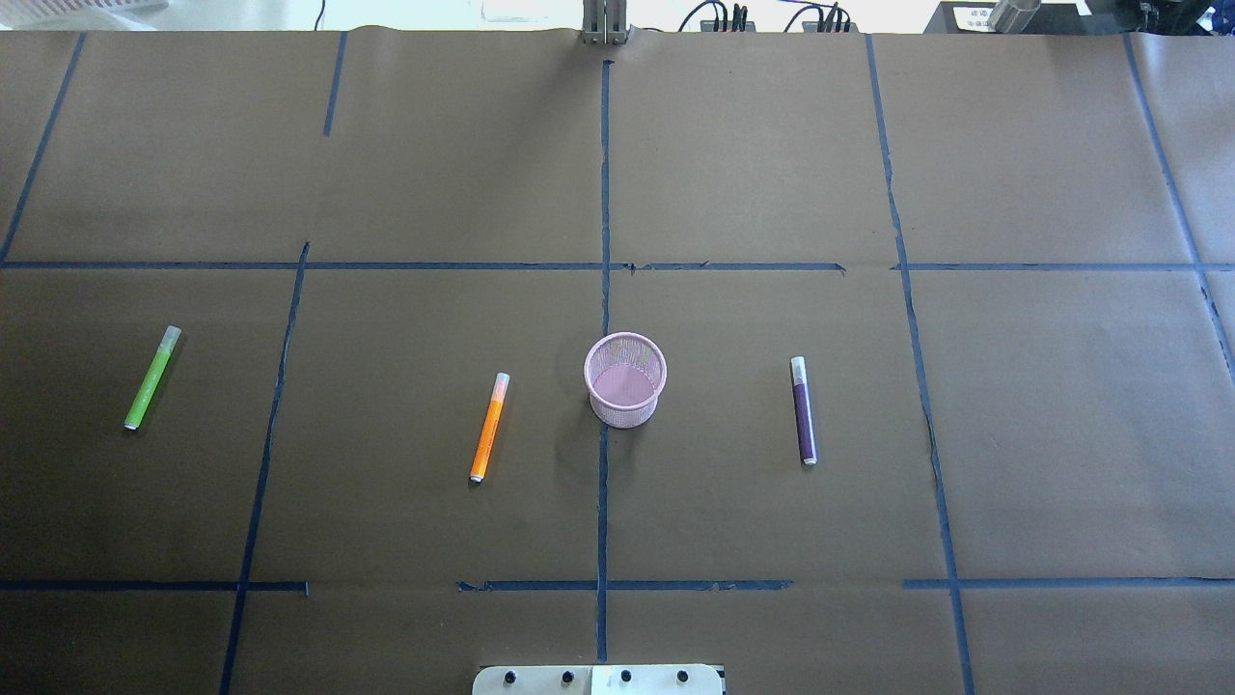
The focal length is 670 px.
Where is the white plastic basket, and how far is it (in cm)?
(39, 9), 112.9 cm
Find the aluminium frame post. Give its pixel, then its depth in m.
(605, 21), 0.988 m
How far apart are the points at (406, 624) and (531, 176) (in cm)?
59.1
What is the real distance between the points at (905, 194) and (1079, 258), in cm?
24.0
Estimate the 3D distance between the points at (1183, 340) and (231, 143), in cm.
131.6
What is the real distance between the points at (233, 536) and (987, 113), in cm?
114.8
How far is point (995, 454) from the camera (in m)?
0.817
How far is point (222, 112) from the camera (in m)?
0.980
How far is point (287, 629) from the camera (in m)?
0.736
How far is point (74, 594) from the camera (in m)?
0.746
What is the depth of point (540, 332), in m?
0.862
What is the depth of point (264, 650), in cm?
73.1
